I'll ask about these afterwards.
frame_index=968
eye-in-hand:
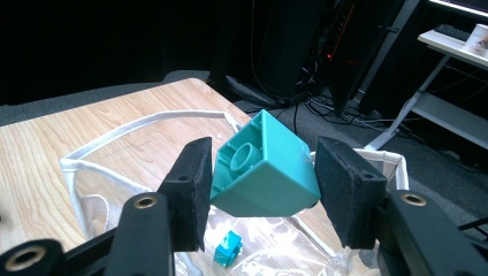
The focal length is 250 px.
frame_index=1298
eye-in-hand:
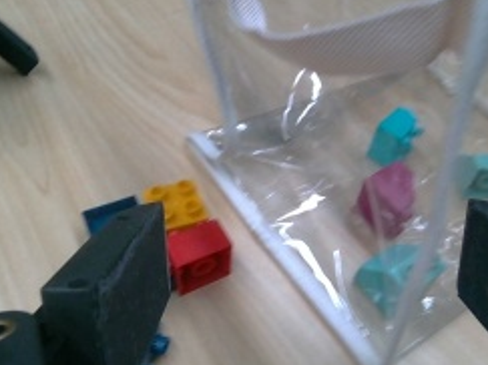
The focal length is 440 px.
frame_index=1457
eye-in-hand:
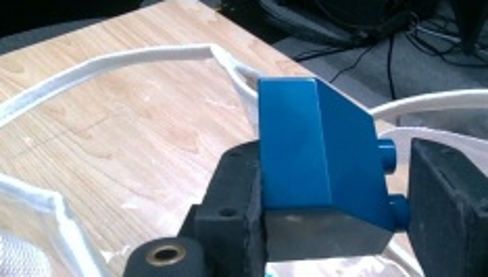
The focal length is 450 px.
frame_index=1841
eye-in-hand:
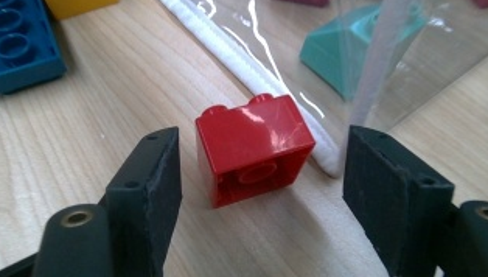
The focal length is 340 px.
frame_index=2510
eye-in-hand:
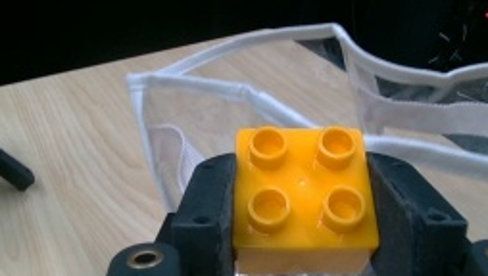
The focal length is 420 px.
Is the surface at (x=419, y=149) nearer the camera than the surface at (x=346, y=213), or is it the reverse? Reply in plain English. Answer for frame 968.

Comparing the surface at (x=419, y=149) and the surface at (x=346, y=213), the smaller distance from the camera belongs to the surface at (x=346, y=213).

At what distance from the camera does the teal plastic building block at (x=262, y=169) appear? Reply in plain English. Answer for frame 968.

From where the picture was taken, the teal plastic building block at (x=262, y=169) is about 83 mm away.

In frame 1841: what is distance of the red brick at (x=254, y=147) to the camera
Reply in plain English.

The red brick at (x=254, y=147) lies at roughly 99 mm from the camera.

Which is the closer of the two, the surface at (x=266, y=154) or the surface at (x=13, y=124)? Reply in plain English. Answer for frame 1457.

Between the surface at (x=266, y=154) and the surface at (x=13, y=124), the lens is nearest to the surface at (x=266, y=154).

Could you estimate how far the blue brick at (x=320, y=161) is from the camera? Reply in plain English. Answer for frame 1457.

Measured from the camera, the blue brick at (x=320, y=161) is 90 mm away.

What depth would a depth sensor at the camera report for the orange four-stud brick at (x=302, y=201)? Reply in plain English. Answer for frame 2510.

The z-distance from the camera to the orange four-stud brick at (x=302, y=201) is 96 mm.

